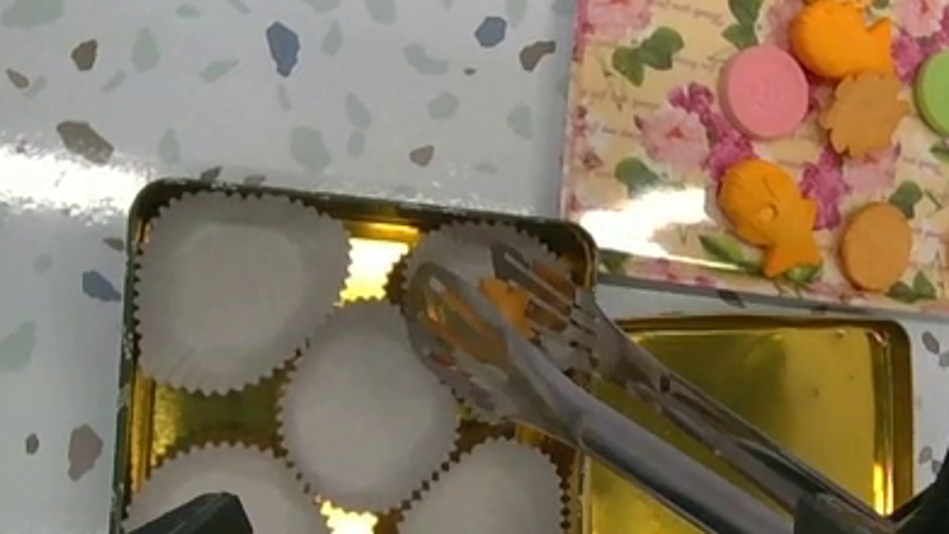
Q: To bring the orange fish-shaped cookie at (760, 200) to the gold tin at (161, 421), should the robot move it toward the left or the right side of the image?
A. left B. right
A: A
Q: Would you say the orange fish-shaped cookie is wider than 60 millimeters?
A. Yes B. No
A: B
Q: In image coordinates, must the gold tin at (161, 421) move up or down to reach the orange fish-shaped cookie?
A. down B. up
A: B
